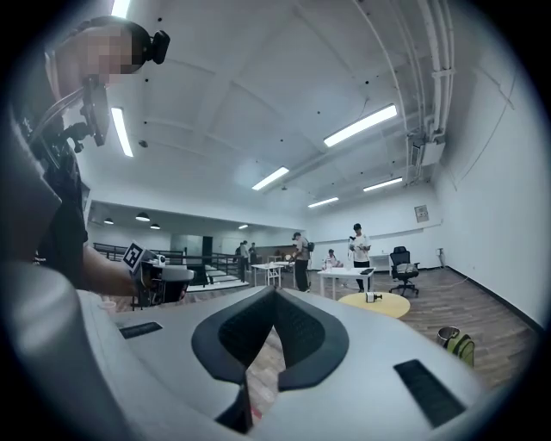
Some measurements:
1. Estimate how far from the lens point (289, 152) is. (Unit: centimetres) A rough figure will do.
The camera is 351 centimetres from point (289, 152).
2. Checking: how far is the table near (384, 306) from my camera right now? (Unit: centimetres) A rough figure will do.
Estimated at 73 centimetres.
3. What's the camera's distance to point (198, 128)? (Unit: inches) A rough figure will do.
It's 102 inches away.
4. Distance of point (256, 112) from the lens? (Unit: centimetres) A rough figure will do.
It's about 234 centimetres away.
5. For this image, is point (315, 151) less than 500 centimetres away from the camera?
yes
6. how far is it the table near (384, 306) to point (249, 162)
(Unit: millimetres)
Approximately 4419 millimetres.
